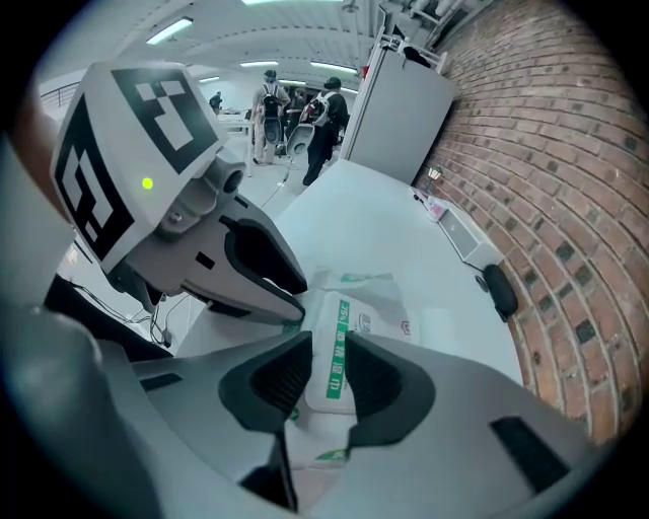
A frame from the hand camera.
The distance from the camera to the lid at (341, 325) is 0.12 meters.
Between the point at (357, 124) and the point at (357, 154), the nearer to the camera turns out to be the point at (357, 124).
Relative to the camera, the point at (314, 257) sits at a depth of 0.23 meters.
